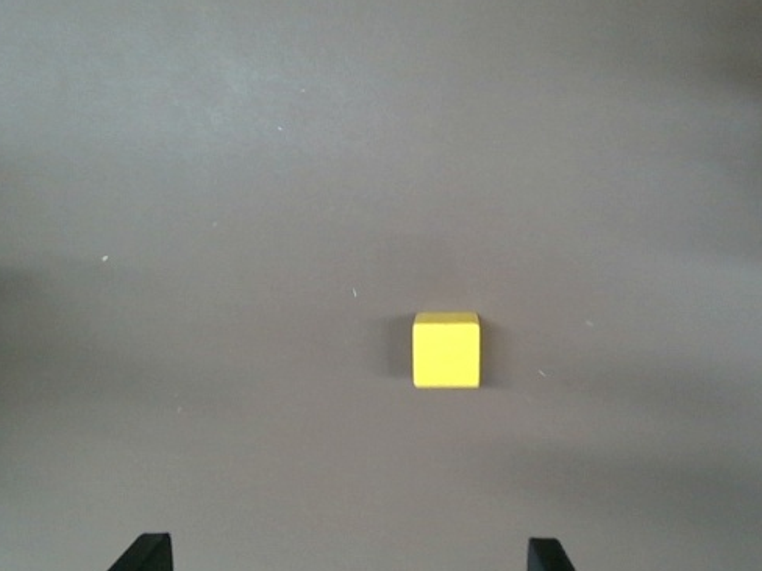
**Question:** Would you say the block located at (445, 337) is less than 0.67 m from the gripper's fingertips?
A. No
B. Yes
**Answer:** B.

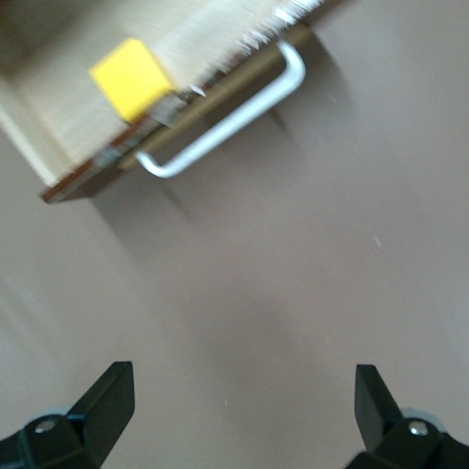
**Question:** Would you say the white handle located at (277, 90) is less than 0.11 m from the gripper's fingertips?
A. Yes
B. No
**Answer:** B.

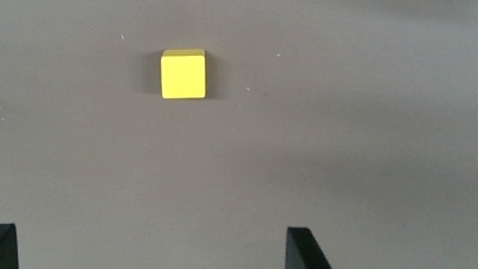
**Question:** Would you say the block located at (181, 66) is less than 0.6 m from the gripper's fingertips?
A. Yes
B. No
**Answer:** A.

